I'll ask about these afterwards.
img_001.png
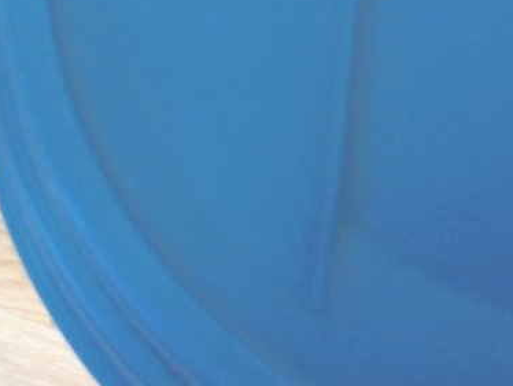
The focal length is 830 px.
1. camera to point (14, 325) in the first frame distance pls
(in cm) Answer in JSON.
{"result_cm": 28.1}
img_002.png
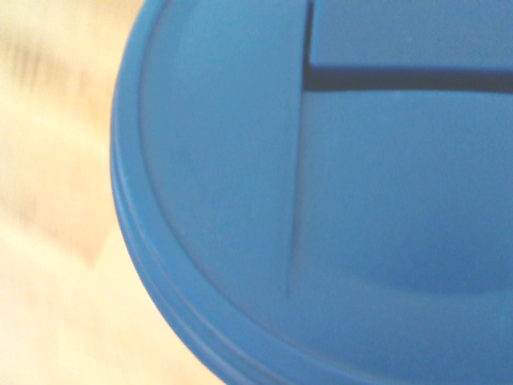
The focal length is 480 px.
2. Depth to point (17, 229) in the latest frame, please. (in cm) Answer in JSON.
{"result_cm": 42.8}
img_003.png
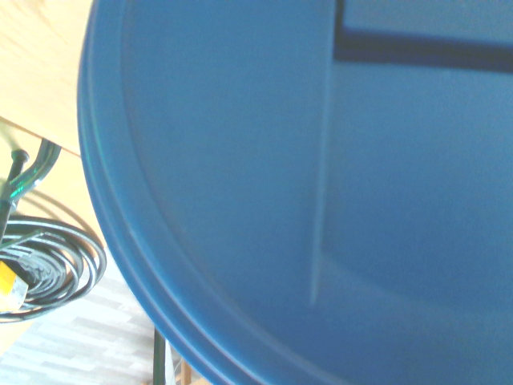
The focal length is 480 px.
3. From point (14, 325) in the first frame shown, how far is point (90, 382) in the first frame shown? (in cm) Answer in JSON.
{"result_cm": 3.2}
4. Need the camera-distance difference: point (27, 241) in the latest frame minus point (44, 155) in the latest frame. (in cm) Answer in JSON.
{"result_cm": 11.0}
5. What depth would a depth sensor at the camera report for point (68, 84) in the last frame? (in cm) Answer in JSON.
{"result_cm": 34.9}
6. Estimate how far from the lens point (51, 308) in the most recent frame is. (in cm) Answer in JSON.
{"result_cm": 72.3}
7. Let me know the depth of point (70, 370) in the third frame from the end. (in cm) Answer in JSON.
{"result_cm": 27.9}
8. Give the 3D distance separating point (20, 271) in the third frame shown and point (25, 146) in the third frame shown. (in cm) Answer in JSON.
{"result_cm": 20.4}
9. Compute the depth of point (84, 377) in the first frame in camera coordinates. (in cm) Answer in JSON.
{"result_cm": 27.8}
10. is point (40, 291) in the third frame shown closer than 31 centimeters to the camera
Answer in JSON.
{"result": false}
